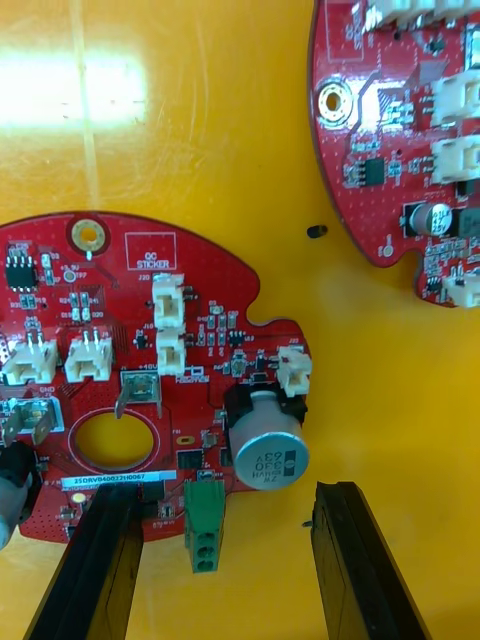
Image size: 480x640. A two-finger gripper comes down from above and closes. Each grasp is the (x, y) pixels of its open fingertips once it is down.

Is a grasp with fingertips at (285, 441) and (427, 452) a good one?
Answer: No

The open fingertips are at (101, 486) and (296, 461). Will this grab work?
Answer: No

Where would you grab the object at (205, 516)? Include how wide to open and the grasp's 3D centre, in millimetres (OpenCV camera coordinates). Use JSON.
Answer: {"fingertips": [[142, 521], [262, 506]], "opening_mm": 32, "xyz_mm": [-7, 54, 103]}

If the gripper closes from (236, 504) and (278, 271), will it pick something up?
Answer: Yes

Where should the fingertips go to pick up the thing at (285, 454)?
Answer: [[162, 418], [354, 418]]

